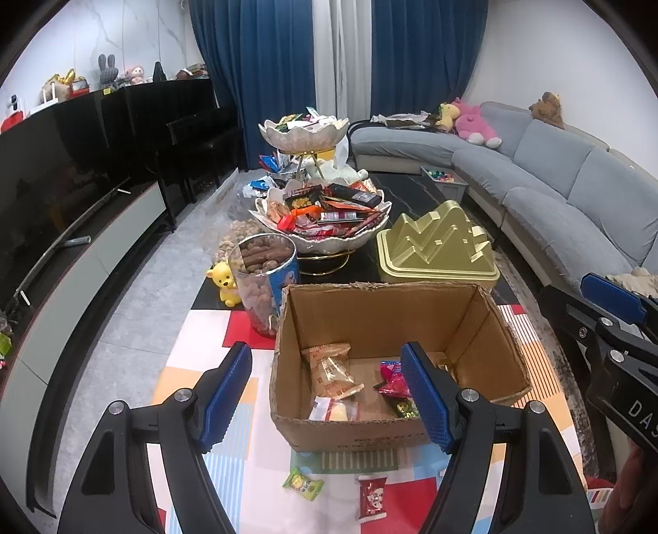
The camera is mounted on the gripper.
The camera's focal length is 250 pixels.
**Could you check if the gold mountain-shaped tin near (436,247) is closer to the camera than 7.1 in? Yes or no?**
no

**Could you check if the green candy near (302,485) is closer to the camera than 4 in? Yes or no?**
no

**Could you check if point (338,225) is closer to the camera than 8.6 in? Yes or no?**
no

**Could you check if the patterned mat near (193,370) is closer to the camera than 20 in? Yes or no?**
yes

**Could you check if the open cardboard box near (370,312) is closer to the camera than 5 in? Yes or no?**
no

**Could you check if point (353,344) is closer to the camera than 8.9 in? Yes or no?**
no

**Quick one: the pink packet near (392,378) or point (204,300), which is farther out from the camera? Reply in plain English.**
Point (204,300) is the farther one.

